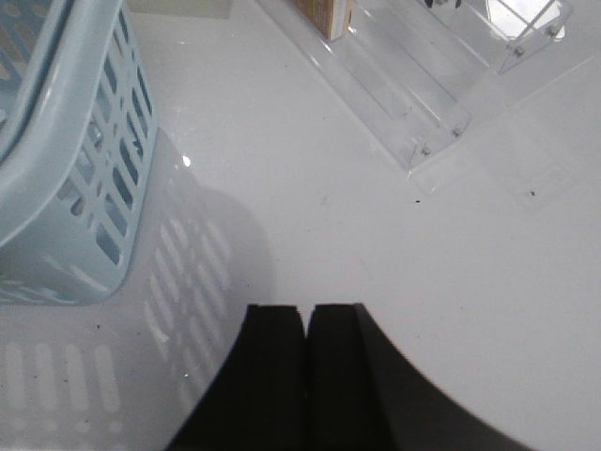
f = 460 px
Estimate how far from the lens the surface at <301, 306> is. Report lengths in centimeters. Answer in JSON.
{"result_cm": 31.8}
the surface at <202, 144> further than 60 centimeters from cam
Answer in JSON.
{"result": false}
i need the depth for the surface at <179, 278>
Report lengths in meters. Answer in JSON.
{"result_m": 0.325}
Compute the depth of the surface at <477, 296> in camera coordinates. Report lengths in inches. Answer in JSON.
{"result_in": 12.7}
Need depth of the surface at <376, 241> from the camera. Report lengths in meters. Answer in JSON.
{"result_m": 0.338}
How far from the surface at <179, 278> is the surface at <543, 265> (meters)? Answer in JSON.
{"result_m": 0.258}
